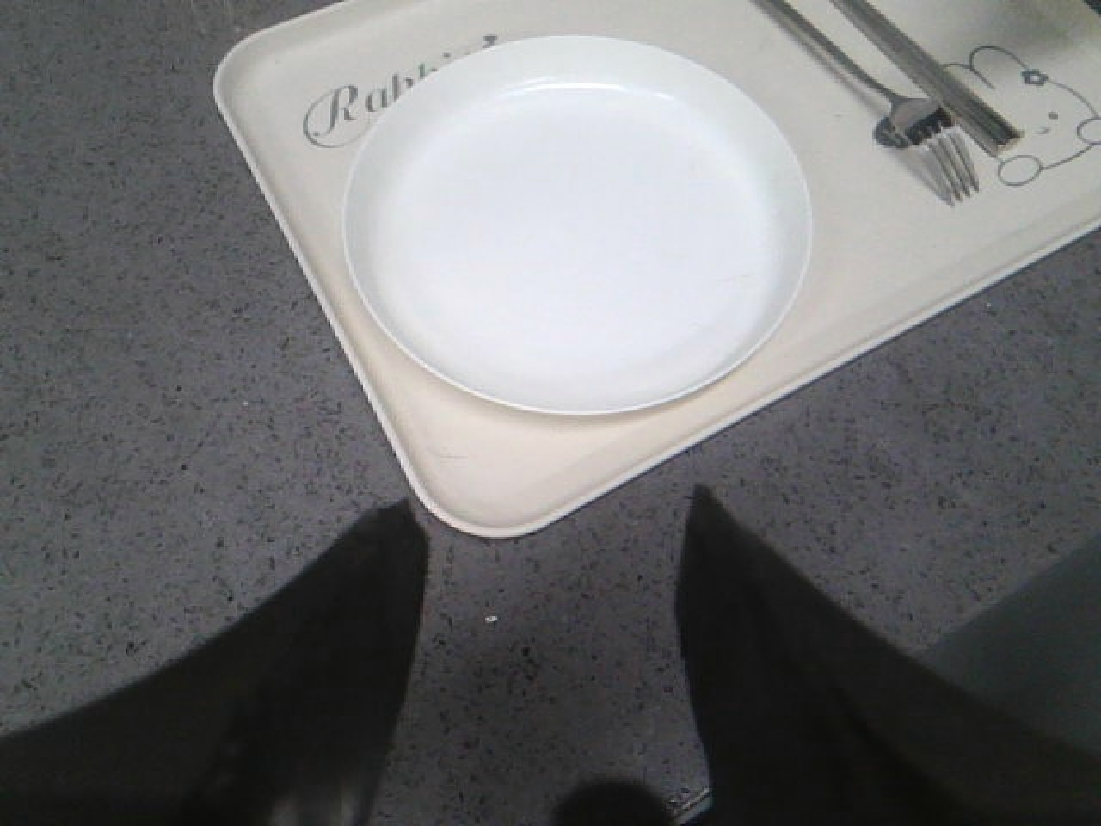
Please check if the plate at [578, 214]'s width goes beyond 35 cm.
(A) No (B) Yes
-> A
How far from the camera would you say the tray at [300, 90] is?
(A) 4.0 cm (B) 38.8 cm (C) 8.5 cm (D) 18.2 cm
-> B
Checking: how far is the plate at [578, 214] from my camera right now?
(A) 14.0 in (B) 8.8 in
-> A
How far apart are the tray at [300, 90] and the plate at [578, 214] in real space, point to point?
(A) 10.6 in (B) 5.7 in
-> B
